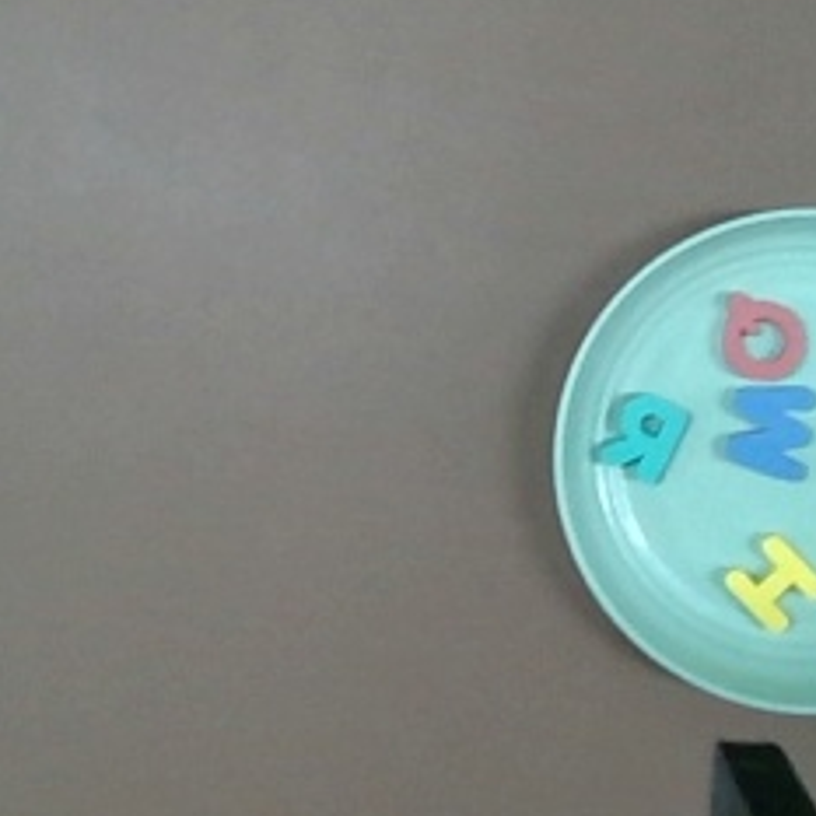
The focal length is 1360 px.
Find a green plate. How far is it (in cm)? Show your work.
Location: (814, 453)
Opposite edges: (814, 211), (814, 712)
Span in the image = 712 - 211 = 501 px
Real span ~ 19.9 cm
Depth = focal length * real span / span in the image = 1360 * 19.9 / 501 = 54.0 cm
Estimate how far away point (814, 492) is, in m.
0.553
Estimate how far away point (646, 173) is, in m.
0.569
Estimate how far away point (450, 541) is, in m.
0.577
